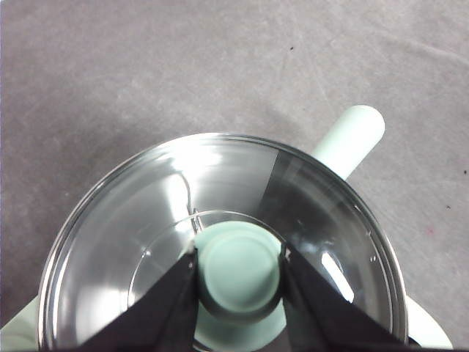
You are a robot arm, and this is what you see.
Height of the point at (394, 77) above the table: 0.0 in
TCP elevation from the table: 6.9 in
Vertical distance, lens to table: 11.8 in
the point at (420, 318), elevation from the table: 2.3 in
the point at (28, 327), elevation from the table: 2.8 in
